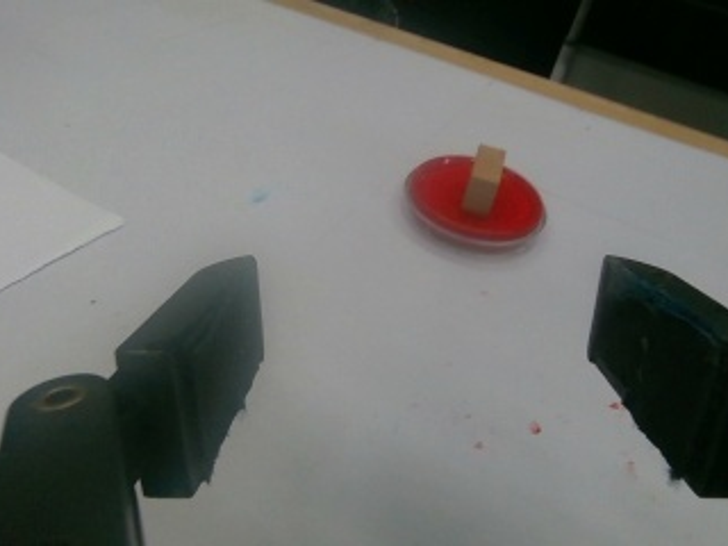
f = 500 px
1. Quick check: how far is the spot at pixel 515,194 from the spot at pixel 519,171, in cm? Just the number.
5.6
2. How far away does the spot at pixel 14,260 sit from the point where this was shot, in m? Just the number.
0.221
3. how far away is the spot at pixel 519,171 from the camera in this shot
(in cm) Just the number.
32.7
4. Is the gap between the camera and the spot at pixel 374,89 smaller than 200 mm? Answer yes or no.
No.
